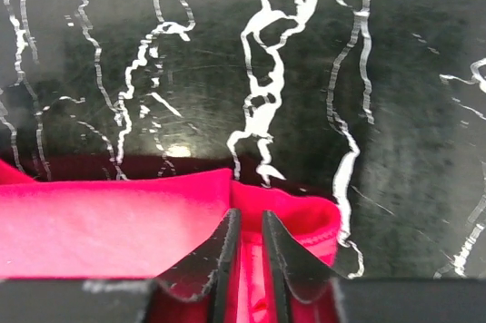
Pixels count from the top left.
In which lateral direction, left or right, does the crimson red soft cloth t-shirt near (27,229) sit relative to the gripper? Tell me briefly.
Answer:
Left, as far as I can tell.
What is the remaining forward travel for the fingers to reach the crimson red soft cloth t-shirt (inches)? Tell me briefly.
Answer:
0.3 inches.
